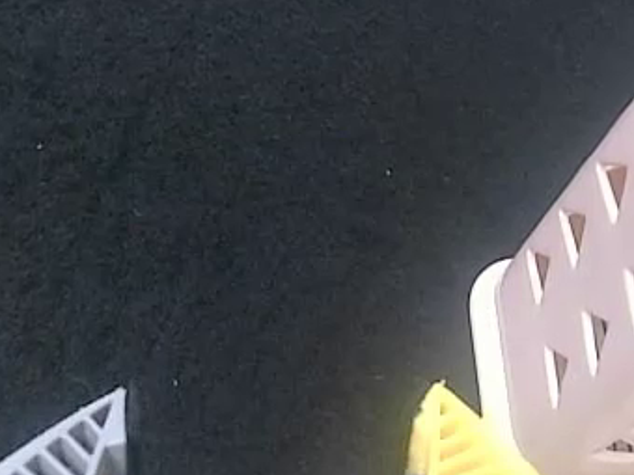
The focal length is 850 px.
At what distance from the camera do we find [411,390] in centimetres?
21.5

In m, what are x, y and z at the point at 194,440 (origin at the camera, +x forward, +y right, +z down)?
(0.193, -0.028, 0.047)

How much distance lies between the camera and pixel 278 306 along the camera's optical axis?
0.724 ft

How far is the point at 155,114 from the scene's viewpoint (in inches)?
9.85

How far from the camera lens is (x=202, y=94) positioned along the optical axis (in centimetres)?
26.0

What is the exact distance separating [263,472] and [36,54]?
0.144 m

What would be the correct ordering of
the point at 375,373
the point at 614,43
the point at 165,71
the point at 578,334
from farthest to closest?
1. the point at 614,43
2. the point at 165,71
3. the point at 375,373
4. the point at 578,334

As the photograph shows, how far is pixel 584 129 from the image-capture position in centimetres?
28.9

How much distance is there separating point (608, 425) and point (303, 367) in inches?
2.88

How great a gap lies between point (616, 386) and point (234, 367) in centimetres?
8.7

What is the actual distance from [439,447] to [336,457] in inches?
3.51

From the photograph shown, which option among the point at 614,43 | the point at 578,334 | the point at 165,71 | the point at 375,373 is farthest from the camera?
the point at 614,43

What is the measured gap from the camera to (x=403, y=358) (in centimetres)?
22.0

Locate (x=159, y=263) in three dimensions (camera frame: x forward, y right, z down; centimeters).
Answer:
(22.0, -4.1, 0.7)

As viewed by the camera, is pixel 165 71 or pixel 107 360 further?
pixel 165 71

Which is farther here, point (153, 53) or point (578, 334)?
point (153, 53)

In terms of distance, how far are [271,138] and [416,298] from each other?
6.5 centimetres

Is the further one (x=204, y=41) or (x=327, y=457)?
(x=204, y=41)

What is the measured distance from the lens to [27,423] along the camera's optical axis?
18.6 centimetres

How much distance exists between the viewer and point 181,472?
188mm

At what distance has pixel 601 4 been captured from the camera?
1.092ft

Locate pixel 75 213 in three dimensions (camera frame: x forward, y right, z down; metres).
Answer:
(0.223, -0.064, -0.007)
